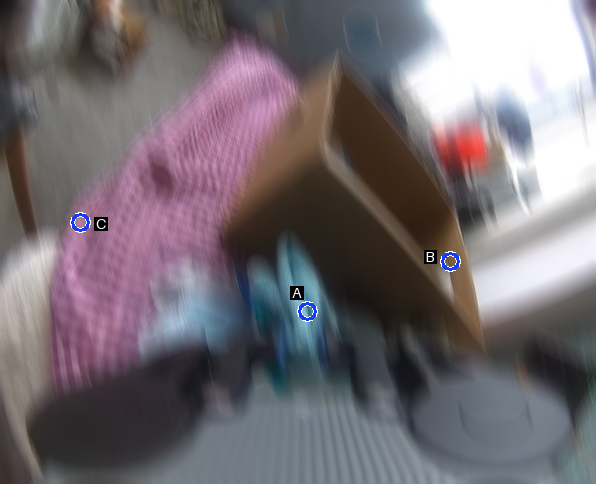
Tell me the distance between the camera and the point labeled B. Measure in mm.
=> 461 millimeters.
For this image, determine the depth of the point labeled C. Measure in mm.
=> 148 millimeters.
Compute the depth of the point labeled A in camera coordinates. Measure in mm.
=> 135 millimeters.
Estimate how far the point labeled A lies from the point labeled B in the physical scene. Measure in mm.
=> 427 millimeters.
